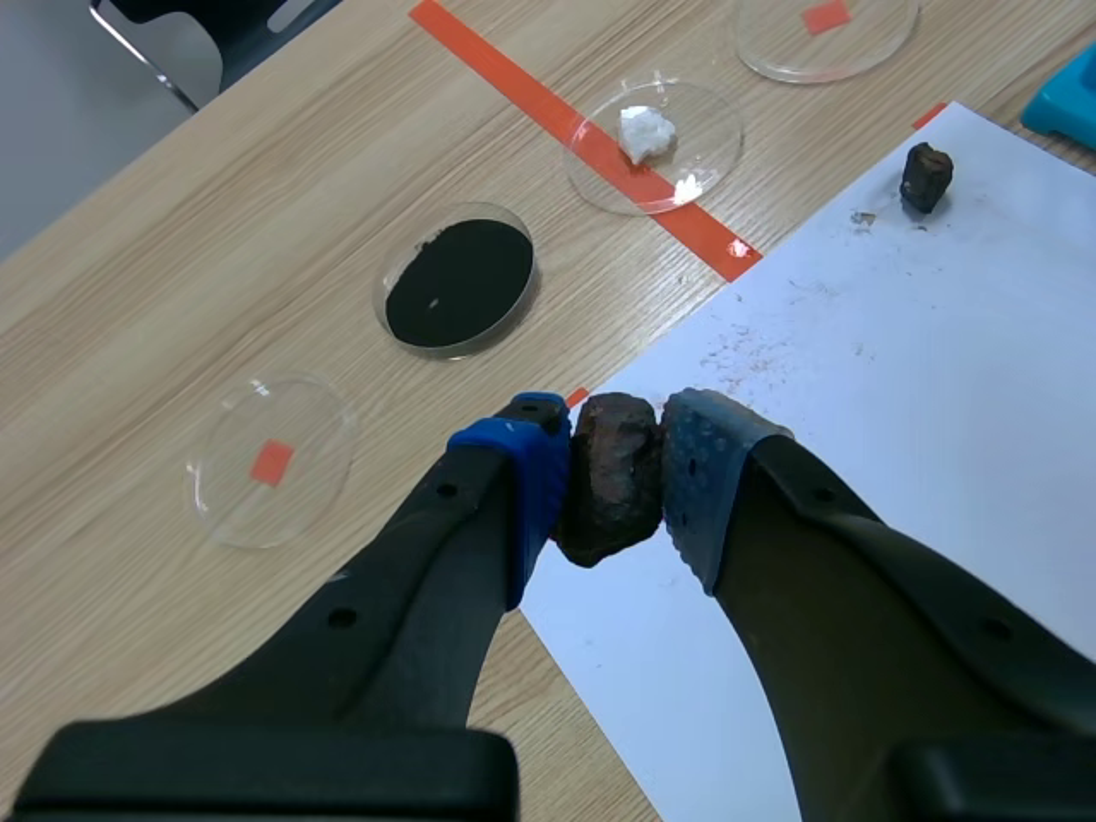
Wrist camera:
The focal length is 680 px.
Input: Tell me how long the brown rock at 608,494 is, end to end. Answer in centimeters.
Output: 3.7 centimeters
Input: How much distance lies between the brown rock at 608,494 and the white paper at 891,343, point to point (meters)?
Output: 0.190 meters
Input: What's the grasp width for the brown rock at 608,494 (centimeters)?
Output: 2.0 centimeters
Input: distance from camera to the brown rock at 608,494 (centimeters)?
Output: 14.3 centimeters
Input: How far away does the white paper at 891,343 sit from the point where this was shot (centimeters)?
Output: 27.5 centimeters
